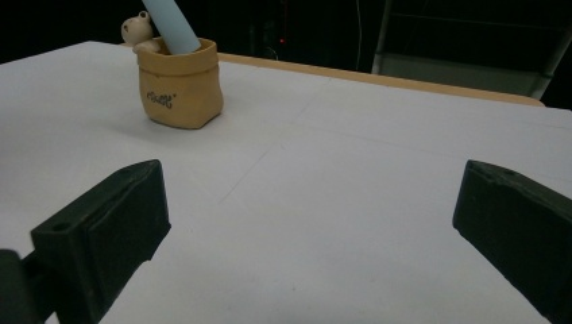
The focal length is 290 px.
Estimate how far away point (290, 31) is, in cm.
187.9
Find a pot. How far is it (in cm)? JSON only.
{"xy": [178, 84], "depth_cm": 27.3}
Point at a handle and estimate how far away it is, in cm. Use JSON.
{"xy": [172, 26], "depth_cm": 27.3}
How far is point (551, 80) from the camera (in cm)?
127.9
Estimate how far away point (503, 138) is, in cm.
28.6
